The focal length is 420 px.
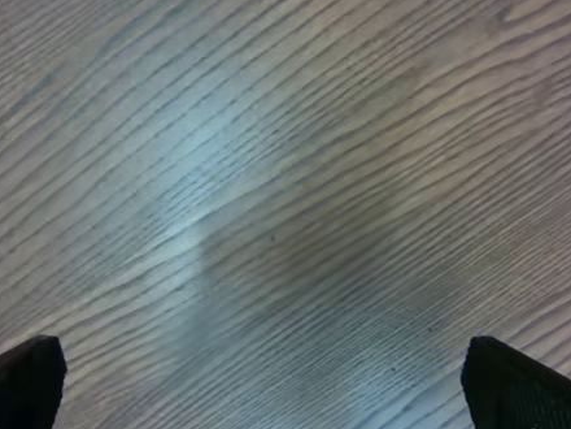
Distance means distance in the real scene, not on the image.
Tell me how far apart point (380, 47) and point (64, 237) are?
0.224m

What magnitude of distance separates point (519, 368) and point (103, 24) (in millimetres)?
263

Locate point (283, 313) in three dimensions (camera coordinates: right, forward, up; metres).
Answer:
(-0.002, 0.261, -0.061)

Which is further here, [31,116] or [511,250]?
[511,250]

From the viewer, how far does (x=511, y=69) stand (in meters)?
0.262

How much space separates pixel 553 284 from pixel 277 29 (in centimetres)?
23.2

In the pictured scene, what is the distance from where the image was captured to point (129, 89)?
24.5 centimetres

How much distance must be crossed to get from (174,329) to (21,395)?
0.183 m

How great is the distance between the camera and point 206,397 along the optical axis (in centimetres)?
26.1

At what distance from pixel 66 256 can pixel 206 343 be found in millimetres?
101

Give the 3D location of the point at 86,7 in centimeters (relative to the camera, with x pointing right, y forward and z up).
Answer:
(-11.9, 24.0, 12.4)

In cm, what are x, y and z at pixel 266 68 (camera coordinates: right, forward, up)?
(-1.2, 25.0, 8.8)

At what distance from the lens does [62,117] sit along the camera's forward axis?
0.243 meters

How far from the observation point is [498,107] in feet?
0.863

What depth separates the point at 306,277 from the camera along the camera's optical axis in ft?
0.857

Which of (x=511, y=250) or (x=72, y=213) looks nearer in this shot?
(x=72, y=213)

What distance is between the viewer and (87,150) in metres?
0.245

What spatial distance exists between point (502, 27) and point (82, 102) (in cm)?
25.8

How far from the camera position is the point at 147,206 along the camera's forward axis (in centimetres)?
25.1

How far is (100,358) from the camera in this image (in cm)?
25.5
